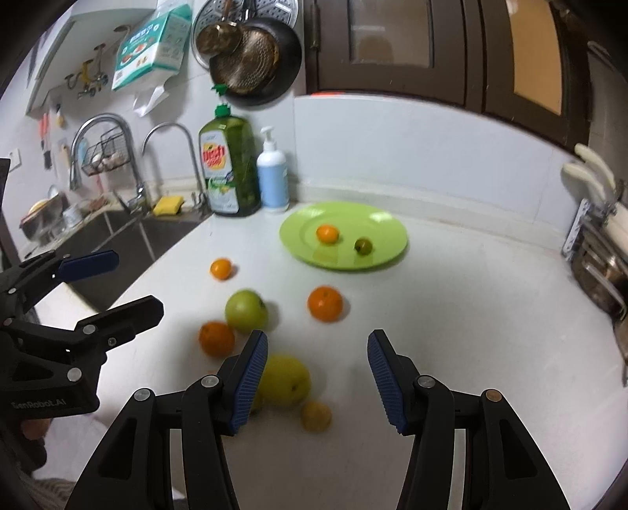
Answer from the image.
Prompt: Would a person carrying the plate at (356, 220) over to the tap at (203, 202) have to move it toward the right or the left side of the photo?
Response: left

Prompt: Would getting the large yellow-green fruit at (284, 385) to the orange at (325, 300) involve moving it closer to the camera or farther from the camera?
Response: farther

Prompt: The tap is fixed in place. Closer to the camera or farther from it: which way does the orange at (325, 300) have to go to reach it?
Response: farther

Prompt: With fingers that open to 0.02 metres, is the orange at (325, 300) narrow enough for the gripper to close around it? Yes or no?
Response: No.

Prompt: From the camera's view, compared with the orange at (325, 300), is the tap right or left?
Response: left

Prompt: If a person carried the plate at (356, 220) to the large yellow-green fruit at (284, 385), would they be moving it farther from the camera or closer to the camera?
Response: closer

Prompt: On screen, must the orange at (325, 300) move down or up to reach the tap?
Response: up

